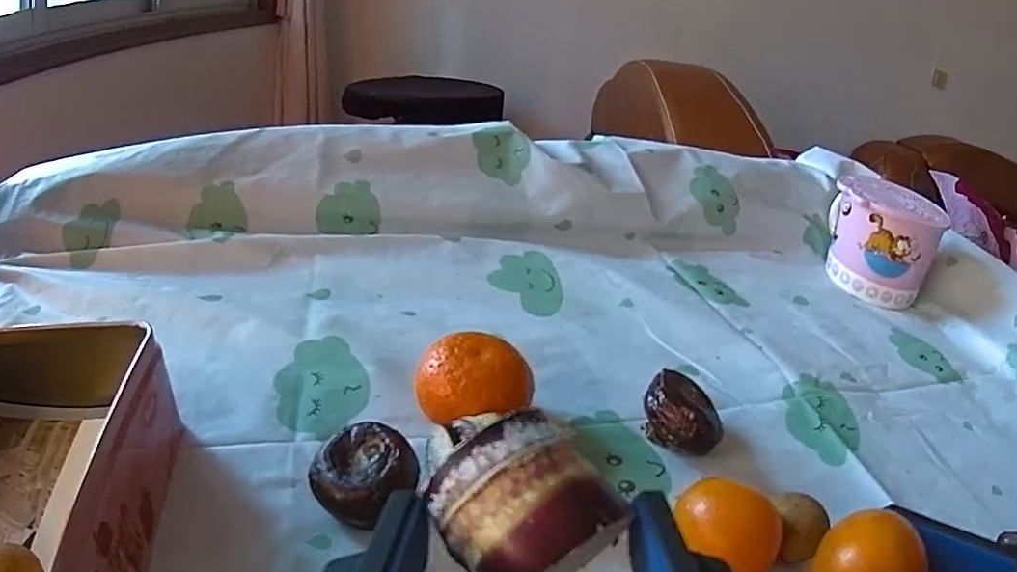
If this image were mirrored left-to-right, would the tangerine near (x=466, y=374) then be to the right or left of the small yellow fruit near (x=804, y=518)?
Right.
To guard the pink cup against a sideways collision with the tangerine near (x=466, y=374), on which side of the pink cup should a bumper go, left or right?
Left.
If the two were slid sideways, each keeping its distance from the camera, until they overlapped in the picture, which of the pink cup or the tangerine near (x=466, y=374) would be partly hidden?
The pink cup.
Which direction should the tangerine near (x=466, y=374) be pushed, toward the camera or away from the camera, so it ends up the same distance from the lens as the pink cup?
Away from the camera.
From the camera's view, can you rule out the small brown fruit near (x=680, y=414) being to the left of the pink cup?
No.
